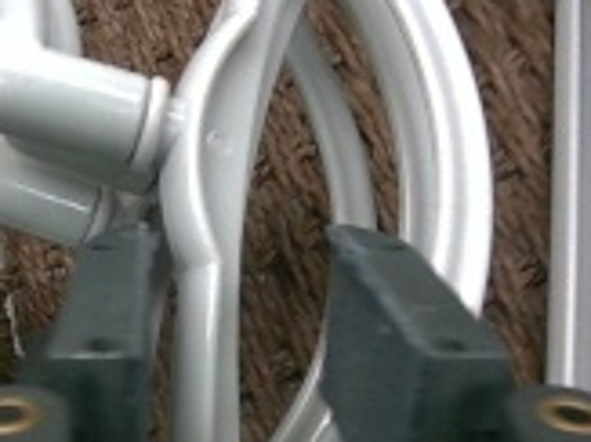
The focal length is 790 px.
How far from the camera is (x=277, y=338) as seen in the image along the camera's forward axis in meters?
0.21

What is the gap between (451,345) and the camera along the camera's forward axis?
0.08 meters

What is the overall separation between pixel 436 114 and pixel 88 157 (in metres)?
0.05

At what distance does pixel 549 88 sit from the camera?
0.22m

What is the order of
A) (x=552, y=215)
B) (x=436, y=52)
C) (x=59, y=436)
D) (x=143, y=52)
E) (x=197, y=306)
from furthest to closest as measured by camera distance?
1. (x=143, y=52)
2. (x=552, y=215)
3. (x=436, y=52)
4. (x=197, y=306)
5. (x=59, y=436)

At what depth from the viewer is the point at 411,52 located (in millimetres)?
128

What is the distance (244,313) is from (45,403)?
0.14 m

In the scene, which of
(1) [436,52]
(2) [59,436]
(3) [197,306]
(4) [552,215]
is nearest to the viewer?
(2) [59,436]

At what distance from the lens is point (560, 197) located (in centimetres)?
20.4

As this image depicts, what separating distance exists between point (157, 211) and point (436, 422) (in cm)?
5.2

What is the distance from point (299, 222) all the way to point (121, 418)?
14.7cm

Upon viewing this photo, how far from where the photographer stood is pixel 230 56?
0.373ft

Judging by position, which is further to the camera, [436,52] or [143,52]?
[143,52]

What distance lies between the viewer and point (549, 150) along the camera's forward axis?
212 millimetres

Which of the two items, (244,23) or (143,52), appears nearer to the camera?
(244,23)

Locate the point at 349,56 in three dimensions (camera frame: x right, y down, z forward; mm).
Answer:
(15, -48, 236)

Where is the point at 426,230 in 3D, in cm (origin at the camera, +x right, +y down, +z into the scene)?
(1.9, 0.1, 12.1)

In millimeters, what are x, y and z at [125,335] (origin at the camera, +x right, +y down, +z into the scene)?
(-17, 11, 77)

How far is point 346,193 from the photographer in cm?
17.4

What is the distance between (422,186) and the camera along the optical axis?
12.4 cm

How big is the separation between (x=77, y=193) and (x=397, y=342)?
0.06 m

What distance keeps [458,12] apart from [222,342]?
15.7 cm
